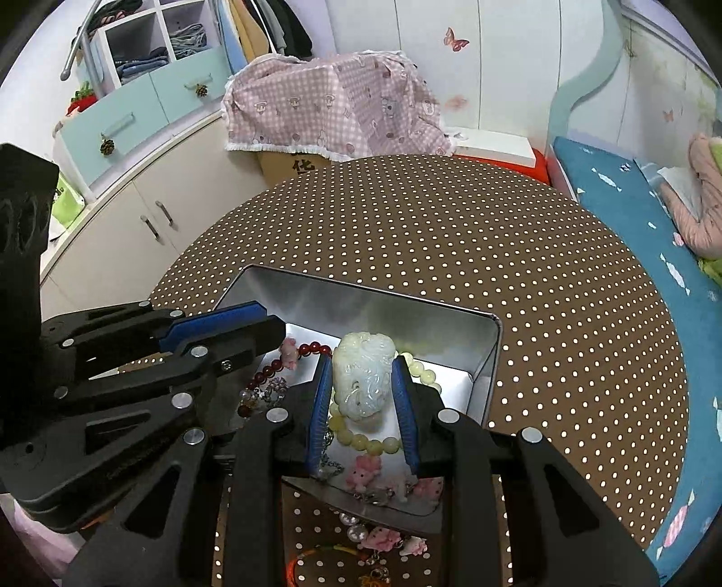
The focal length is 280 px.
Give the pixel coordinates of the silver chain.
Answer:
(271, 391)

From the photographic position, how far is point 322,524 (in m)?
0.119

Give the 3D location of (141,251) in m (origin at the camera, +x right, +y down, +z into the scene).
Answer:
(-0.688, -0.135, 0.667)

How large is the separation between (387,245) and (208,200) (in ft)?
2.963

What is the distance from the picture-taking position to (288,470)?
65 mm

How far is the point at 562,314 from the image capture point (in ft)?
0.583

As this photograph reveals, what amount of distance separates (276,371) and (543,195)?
0.341m

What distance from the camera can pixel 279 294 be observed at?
0.566ft

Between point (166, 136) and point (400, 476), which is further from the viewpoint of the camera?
point (166, 136)

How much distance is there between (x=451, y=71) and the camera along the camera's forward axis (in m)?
0.989

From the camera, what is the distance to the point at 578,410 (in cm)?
13.1

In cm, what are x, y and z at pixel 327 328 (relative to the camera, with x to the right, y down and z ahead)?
(-2.3, 2.3, 18.7)

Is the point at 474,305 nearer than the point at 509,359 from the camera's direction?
No

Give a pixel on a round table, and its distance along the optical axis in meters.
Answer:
[519,280], 0.203 meters

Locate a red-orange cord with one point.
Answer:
(292, 570)

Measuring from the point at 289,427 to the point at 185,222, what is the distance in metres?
0.977

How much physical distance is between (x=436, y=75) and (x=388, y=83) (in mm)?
412

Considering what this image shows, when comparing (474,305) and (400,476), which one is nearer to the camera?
(400,476)

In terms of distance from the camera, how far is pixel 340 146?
77.4cm

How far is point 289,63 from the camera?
929 millimetres
